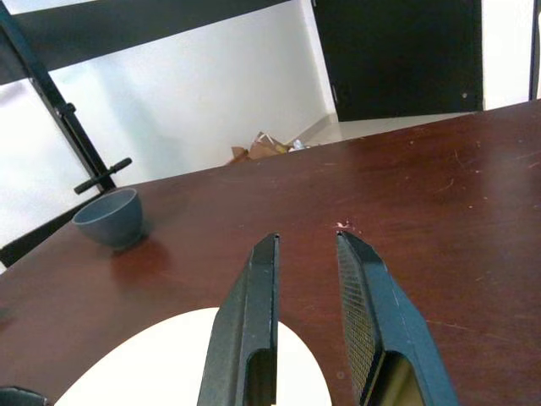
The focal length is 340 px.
Comparing how far point (90, 353) and point (356, 260) are from the camera, the nearer is point (356, 260).
Comparing how far point (471, 180) and point (489, 114) are from the camera, the nearer is point (471, 180).
Comparing how far point (410, 211) and point (464, 342) are from the camera, the nearer is point (464, 342).
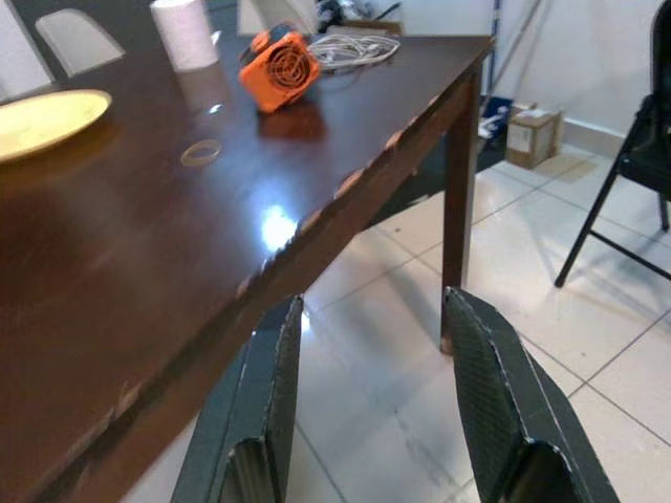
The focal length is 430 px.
Comparing how far point (123, 336) and point (372, 475) are from the camera, the nearer is point (123, 336).
Comparing how far point (111, 384) and point (31, 485) are from the camera, the nearer is point (31, 485).
Comparing how far point (166, 267) and point (88, 402) are from the camera, the nearer is point (88, 402).
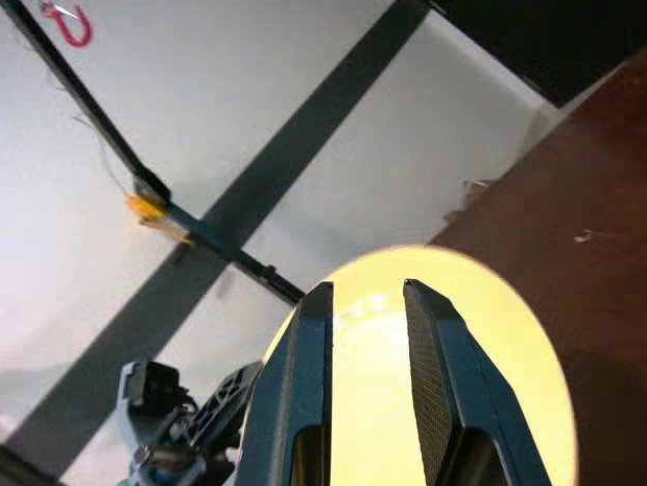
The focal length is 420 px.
Comparing how far point (363, 359) and point (279, 392) are from the camera, the nearer is point (279, 392).
Comparing how far point (617, 363) and point (470, 448) are from the camera, the nearer is point (470, 448).
Comparing how far point (324, 382) and point (573, 186) are from the camera, the nearer is point (324, 382).
